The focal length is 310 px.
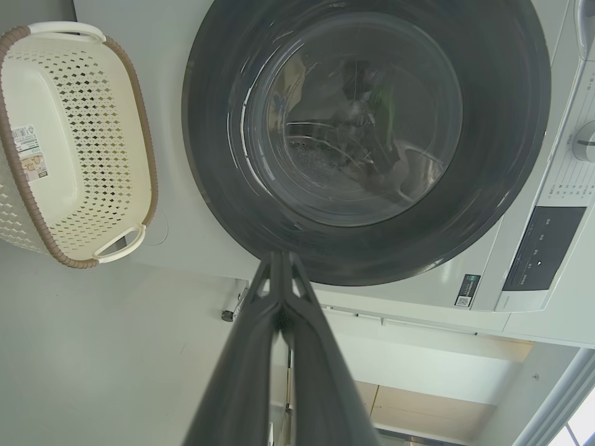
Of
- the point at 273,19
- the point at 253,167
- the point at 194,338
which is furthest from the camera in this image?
the point at 194,338

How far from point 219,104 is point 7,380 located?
0.523 meters

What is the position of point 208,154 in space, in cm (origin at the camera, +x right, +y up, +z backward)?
(-13.3, 10.2, -44.1)

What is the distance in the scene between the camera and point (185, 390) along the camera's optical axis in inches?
41.92

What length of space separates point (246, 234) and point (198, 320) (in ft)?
2.587

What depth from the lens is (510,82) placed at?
0.365m

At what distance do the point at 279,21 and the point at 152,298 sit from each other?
29.08 inches

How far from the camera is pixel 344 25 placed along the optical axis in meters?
0.394

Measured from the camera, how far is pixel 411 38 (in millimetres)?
389

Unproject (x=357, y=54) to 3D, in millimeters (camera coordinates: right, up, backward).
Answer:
(83, 233, -414)

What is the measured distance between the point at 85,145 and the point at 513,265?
71.6 centimetres

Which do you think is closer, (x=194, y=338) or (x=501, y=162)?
(x=501, y=162)

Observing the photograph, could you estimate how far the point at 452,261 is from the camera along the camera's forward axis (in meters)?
0.496

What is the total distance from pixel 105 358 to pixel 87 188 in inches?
15.49

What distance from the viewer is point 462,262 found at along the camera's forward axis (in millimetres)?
494

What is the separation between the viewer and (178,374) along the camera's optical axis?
1002mm

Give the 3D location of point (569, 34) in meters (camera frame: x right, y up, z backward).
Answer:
(0.325, 0.225, -0.353)

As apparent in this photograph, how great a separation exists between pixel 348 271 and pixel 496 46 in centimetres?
34.8

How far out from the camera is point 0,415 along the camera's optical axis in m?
0.404

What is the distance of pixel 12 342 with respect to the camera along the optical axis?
41.8 cm

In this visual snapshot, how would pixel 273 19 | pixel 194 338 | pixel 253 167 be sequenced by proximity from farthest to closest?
pixel 194 338 > pixel 253 167 > pixel 273 19

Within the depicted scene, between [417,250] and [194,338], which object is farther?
[194,338]

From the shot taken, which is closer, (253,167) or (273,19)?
(273,19)
